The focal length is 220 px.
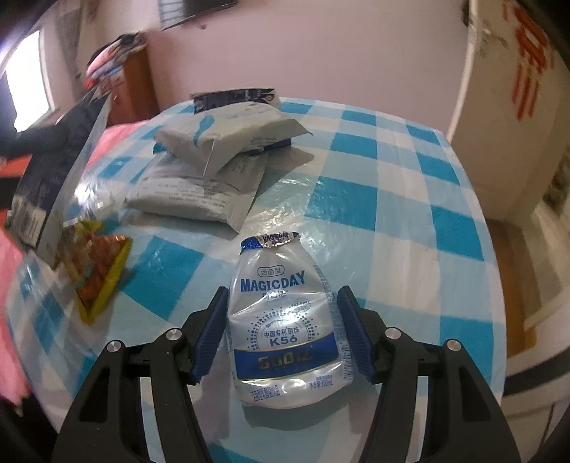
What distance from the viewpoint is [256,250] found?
120 mm

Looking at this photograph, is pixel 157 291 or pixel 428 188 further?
pixel 428 188

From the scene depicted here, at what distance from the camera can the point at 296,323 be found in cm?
9.4

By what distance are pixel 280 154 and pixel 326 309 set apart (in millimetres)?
182

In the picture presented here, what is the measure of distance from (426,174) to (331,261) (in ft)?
0.57

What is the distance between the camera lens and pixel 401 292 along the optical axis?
127 mm

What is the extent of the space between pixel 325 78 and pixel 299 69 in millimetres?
175

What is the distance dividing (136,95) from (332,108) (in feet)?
6.57

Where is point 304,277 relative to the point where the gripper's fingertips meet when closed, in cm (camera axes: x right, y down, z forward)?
(0.8, -1.6, -2.0)

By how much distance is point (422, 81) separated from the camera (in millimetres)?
818

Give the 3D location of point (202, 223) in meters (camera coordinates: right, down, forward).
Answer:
(-0.069, -0.010, 0.170)

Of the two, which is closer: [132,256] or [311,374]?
[311,374]

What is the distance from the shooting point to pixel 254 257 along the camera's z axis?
0.12 m

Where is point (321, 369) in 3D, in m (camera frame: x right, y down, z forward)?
(0.015, 0.058, 0.082)

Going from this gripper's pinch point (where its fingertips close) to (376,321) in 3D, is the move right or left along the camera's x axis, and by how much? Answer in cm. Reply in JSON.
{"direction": "right", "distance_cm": 3.7}

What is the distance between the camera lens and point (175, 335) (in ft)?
0.23

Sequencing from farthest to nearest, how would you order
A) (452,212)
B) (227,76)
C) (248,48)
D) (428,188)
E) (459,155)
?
(227,76) > (248,48) > (459,155) > (428,188) > (452,212)

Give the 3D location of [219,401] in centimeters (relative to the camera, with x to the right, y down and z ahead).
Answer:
(-3.6, 8.9, 8.9)

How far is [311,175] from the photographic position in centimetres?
20.5

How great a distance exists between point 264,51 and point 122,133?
39.28 inches

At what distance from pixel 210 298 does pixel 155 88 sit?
2.29 meters

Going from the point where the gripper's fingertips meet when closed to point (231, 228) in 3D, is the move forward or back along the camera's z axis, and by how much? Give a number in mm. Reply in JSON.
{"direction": "forward", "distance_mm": 36}

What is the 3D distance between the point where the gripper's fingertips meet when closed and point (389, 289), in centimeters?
6.6

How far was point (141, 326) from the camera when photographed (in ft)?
0.37

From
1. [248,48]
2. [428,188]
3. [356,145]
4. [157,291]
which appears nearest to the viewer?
[157,291]

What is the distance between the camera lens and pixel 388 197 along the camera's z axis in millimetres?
184

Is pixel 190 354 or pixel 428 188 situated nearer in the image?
pixel 190 354
